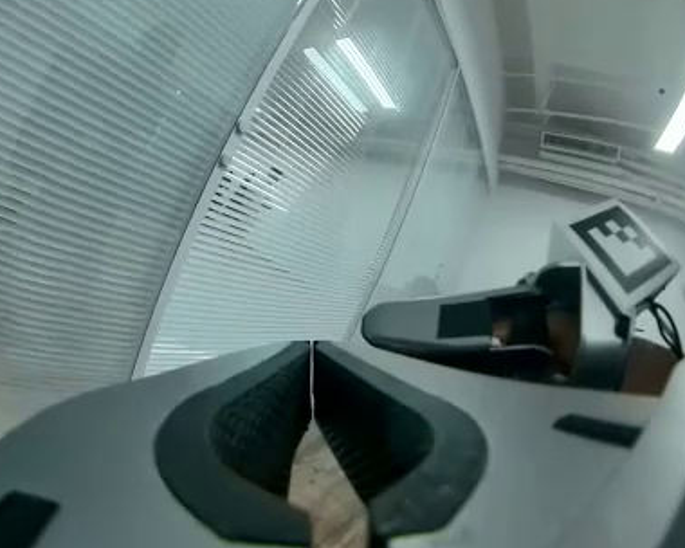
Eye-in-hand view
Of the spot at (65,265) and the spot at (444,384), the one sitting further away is the spot at (65,265).
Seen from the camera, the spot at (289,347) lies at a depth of ten centimetres.
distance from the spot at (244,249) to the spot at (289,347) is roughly eighty-nine centimetres
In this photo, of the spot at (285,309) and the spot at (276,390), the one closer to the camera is the spot at (276,390).
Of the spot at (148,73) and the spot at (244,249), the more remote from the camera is the spot at (244,249).
